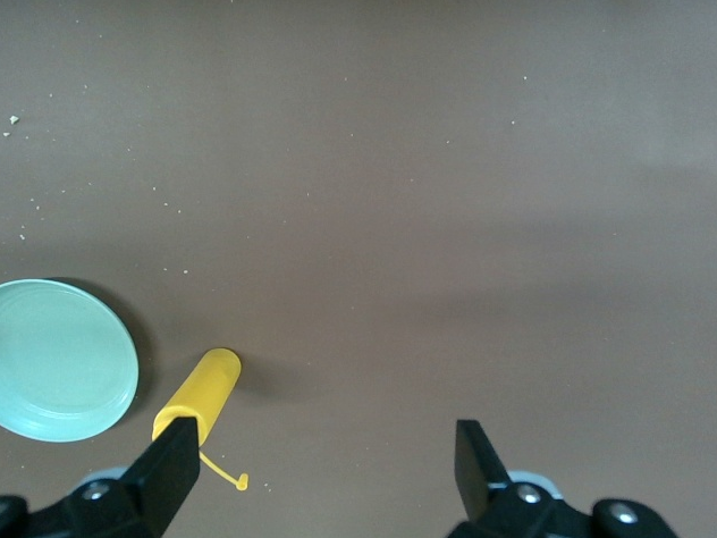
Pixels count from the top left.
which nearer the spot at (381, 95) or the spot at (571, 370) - the spot at (381, 95)
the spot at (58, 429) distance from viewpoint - 0.517 metres
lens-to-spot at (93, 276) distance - 0.492 metres
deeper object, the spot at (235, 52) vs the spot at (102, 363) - the spot at (102, 363)
